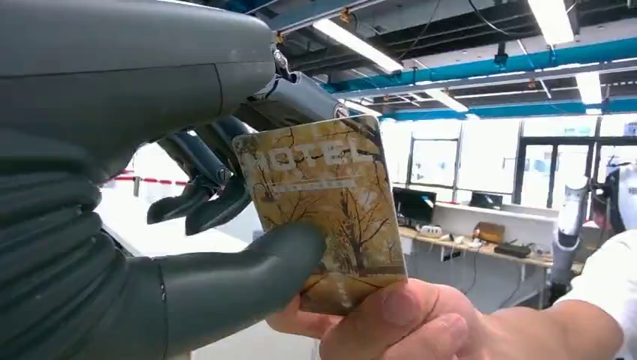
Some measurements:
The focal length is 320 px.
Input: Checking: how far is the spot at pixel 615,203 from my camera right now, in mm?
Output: 1363
